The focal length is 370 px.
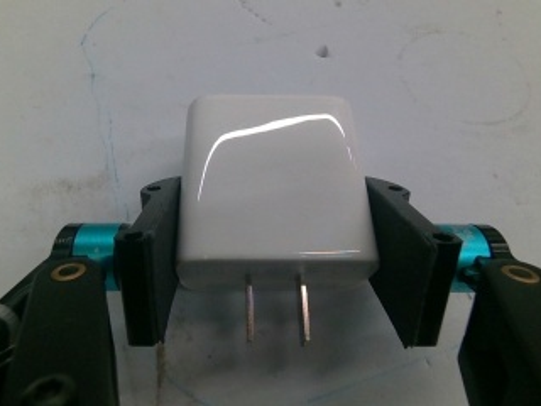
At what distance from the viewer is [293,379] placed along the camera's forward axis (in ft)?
0.309

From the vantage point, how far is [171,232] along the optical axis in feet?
0.267

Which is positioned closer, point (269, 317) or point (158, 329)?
point (158, 329)

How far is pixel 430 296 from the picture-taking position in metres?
0.072

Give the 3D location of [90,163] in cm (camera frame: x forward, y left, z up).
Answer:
(12.0, 6.1, 1.4)

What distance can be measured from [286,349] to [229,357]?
1.5 centimetres

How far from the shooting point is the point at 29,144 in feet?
0.400

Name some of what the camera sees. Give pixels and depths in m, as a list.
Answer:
- white wall charger (269, 203): 0.085 m

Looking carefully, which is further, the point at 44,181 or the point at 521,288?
the point at 44,181

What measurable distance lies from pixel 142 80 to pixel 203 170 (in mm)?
73

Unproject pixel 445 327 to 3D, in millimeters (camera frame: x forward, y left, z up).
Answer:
(102, -47, -33)

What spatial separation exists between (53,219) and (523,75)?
18.2cm

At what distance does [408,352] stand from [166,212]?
0.073 meters

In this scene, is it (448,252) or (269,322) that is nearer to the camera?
(448,252)

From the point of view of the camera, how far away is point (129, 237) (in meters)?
0.069

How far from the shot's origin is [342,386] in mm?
94

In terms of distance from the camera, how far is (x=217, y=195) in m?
0.085

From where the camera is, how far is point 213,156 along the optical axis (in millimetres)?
90
